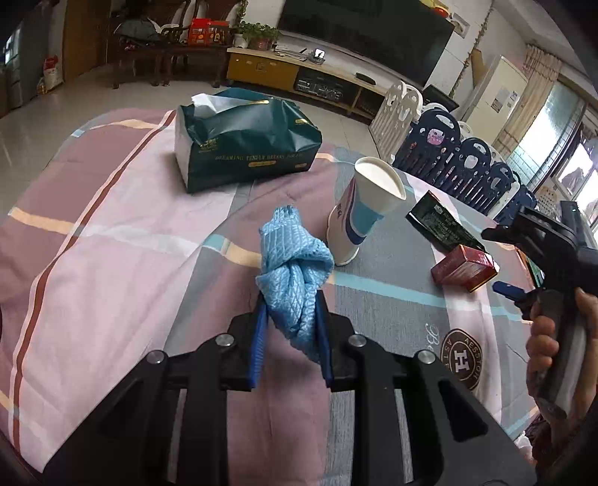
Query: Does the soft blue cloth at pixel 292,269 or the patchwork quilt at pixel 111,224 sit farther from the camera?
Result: patchwork quilt
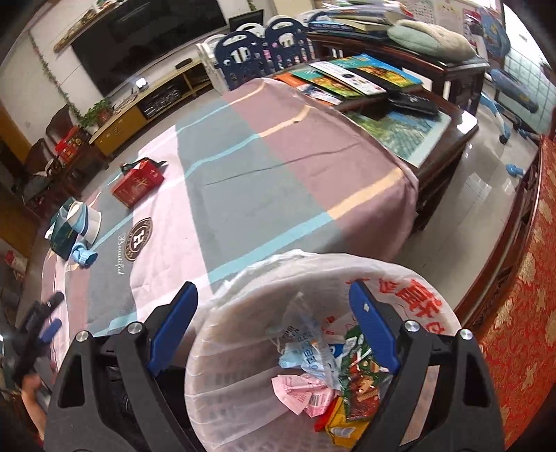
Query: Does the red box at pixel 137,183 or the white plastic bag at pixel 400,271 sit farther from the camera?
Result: red box
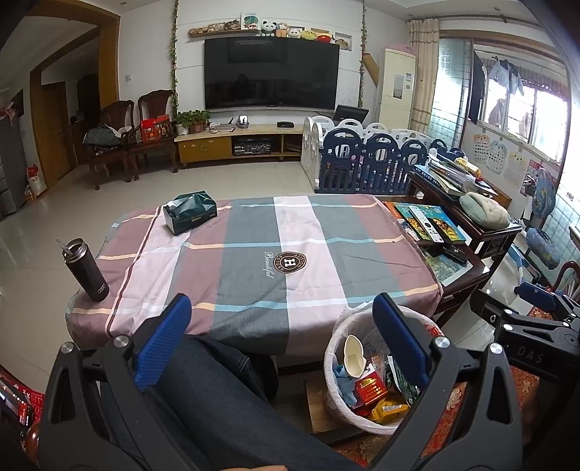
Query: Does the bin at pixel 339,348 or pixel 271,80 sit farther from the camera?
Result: pixel 271,80
